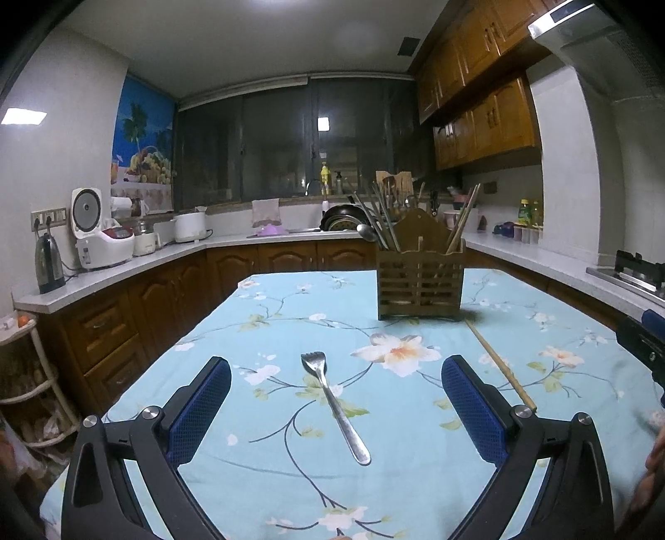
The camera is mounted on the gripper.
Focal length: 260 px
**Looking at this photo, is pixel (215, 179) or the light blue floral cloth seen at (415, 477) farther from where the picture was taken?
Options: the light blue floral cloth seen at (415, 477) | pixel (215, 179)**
pixel (215, 179)

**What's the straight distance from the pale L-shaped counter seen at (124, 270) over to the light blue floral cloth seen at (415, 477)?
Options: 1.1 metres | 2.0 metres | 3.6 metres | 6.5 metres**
1.1 metres

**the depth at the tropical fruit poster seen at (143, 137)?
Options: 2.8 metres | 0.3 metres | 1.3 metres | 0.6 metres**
1.3 metres

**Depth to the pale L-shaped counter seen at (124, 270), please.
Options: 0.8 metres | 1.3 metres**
0.8 metres

